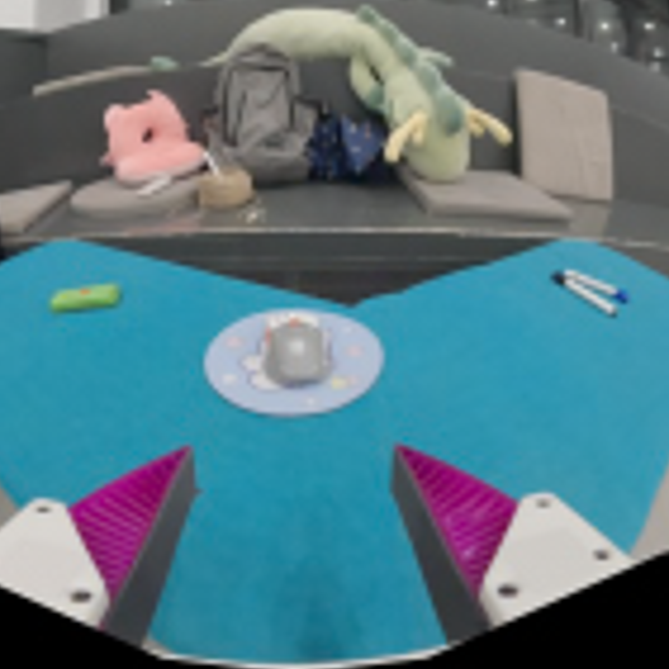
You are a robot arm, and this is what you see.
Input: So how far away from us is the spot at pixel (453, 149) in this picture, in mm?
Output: 1061
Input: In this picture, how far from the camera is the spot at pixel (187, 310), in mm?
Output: 556
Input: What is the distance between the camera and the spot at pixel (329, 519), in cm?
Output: 29.6
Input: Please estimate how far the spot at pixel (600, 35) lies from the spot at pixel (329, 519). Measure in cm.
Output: 395.4
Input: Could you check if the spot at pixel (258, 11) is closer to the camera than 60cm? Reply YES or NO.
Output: NO
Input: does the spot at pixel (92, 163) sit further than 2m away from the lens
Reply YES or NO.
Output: NO
